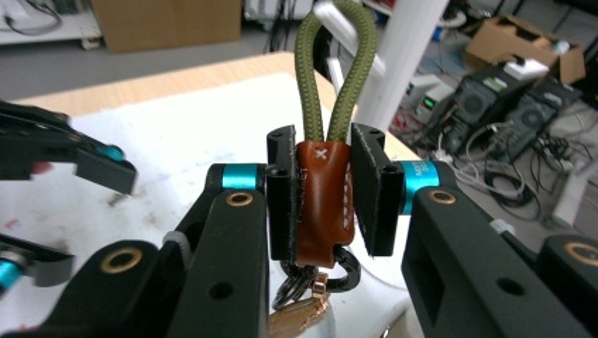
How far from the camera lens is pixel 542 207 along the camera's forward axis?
1.321 m

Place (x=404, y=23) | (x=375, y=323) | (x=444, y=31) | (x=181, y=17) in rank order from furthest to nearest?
1. (x=444, y=31)
2. (x=181, y=17)
3. (x=375, y=323)
4. (x=404, y=23)

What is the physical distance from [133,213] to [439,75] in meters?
2.185

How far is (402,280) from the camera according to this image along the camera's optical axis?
0.263m

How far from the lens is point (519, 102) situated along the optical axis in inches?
52.18

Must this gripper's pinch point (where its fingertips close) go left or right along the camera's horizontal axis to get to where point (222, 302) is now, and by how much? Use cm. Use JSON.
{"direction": "left", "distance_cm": 2.0}

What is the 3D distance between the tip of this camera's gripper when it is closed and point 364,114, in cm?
6.9

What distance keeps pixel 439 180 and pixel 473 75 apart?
1462 mm

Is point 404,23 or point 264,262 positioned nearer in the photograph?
point 264,262

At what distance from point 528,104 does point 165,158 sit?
1516 mm

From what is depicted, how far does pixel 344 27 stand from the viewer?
120 millimetres

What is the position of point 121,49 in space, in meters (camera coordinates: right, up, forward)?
(-1.010, 0.690, 1.745)

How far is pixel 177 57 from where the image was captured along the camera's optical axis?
6.017 feet

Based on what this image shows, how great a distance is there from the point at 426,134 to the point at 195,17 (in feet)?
4.816

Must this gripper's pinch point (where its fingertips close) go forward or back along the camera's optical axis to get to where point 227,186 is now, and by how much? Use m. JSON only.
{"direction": "back", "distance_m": 0.025}

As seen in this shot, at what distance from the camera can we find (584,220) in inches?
51.03

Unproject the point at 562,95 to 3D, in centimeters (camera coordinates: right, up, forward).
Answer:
(114.6, 32.5, 131.7)

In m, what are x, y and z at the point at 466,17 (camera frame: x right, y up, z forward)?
(1.442, 1.306, 2.601)

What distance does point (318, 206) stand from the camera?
3.82 inches

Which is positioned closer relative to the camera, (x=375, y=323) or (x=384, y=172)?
(x=384, y=172)

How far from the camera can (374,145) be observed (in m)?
0.092

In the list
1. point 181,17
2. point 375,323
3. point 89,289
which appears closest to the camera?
point 89,289

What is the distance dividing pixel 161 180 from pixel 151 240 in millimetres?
69

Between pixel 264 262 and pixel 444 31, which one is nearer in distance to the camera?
pixel 264 262

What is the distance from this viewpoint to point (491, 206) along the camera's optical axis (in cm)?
128.9

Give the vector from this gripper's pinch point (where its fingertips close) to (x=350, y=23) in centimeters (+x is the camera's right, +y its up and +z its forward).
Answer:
(1.2, 6.6, 0.7)

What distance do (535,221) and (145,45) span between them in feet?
7.115
